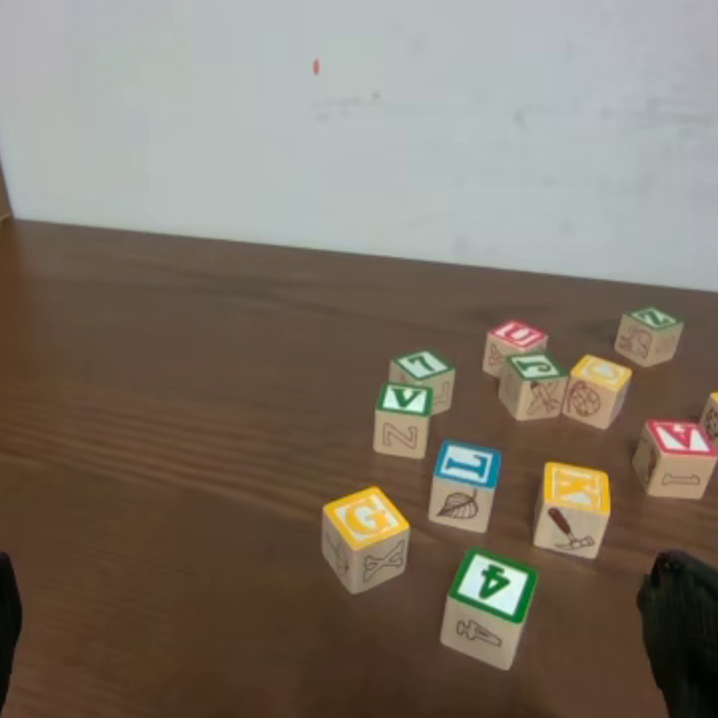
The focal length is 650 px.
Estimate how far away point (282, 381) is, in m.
0.442
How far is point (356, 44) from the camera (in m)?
0.548
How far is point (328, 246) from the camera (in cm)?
64.4
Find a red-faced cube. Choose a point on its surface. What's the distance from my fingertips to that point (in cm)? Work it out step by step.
Where the fingertips would meet: at (319, 588), depth ≈ 9.5 cm
Red-faced cube: at (677, 455), depth ≈ 33.3 cm
Forward = object depth - fingertip depth = 33.3 - 9.5 = 23.8 cm
Right of the fingertips ≈ 18.3 cm
Down from the fingertips ≈ 1.6 cm
Distance = sqrt(forward^2 + right^2 + down^2) = sqrt(23.8^2 + 18.3^2 + 1.6^2) = 30.1 cm
